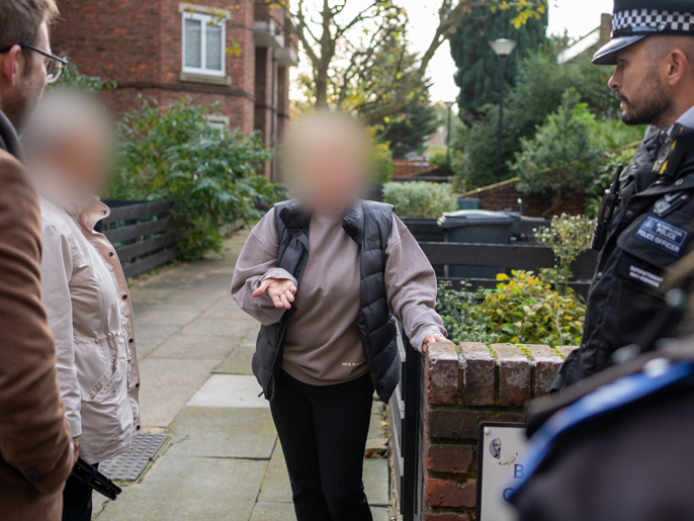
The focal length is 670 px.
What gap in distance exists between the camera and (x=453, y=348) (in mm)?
2466

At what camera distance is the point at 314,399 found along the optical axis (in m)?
2.63

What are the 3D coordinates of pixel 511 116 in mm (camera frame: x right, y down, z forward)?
(5374, -4700, 22004)

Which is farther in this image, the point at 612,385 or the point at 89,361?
the point at 89,361

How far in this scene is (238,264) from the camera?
270 cm

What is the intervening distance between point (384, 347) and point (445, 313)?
1.54 meters

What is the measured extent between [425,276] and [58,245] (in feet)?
4.48

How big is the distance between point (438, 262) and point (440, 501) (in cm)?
288

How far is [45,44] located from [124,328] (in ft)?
3.57

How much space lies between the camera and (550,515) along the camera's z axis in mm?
576

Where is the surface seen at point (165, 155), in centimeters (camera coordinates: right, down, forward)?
(-304, -176, 1118)

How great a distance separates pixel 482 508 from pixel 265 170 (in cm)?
2045

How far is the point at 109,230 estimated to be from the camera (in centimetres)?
873

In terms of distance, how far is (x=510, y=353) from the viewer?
2459 mm

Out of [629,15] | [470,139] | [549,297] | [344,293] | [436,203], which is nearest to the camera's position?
[629,15]

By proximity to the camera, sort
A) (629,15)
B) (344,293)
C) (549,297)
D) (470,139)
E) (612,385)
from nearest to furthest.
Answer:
1. (612,385)
2. (629,15)
3. (344,293)
4. (549,297)
5. (470,139)

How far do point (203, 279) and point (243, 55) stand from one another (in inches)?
491

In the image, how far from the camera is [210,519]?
3.47 m

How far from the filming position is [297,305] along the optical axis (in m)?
2.60

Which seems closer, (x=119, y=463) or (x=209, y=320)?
(x=119, y=463)

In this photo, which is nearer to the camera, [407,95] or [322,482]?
[322,482]

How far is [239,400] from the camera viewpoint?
521 centimetres

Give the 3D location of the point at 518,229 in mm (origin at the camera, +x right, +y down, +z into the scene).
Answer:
(2001, -367, 7866)
